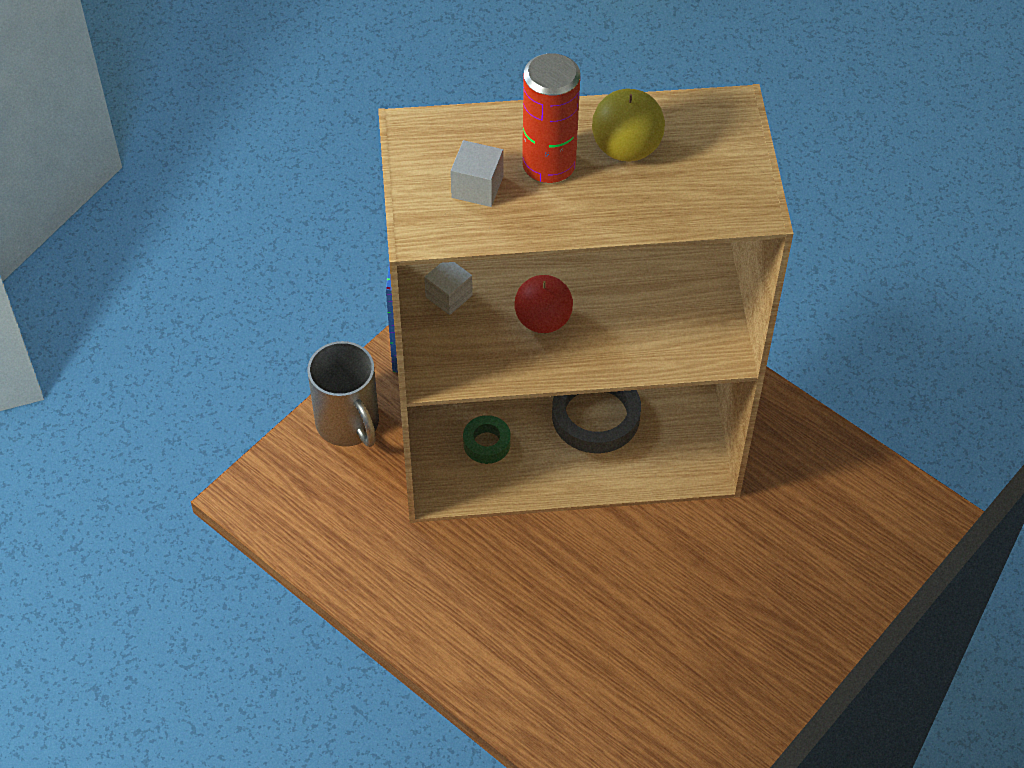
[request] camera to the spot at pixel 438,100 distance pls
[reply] 3.66 metres
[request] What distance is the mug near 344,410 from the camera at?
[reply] 2.21 metres
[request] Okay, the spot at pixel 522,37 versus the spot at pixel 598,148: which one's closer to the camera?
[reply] the spot at pixel 598,148
